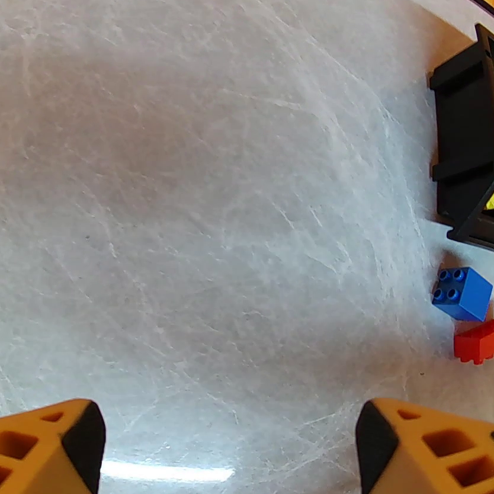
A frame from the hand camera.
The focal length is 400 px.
<question>Would nudging the camera leftward bring the black bin at (466, 136) closer to the middle of the view? Format: JSON</question>
<answer>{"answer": "no"}</answer>
<question>If I pad the canvas so the red brick at (486, 341) ends up centred, which side needs no padding, left or right? Format: JSON</question>
<answer>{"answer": "left"}</answer>
